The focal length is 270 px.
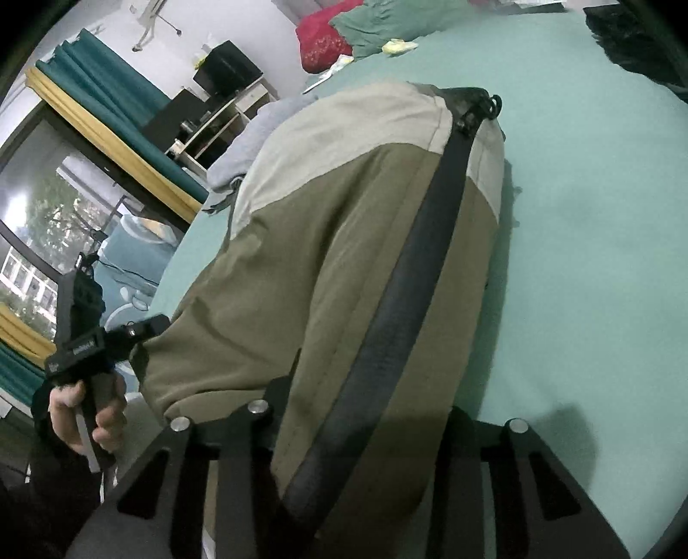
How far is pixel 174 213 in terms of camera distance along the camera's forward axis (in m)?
1.54

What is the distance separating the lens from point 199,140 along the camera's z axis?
1415 millimetres

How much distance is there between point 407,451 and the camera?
0.06m

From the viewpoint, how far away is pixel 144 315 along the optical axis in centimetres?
88.2

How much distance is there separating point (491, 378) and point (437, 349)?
0.278 feet

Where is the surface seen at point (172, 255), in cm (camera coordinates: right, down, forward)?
(-79.4, -14.4, 101.2)

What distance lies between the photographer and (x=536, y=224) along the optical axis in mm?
151

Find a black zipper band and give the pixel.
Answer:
(413, 265)

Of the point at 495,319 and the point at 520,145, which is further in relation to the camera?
the point at 520,145

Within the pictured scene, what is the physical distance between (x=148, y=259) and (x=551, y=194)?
130.5cm

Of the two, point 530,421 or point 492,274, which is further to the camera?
point 492,274

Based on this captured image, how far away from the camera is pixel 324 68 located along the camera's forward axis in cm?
111.1

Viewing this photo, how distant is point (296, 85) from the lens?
1673 mm

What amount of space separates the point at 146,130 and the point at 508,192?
214.7 centimetres

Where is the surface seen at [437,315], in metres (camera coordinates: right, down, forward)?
(0.028, 0.009, 0.078)

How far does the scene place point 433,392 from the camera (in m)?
0.07

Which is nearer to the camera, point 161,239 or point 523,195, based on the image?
point 523,195

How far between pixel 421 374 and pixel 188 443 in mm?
73
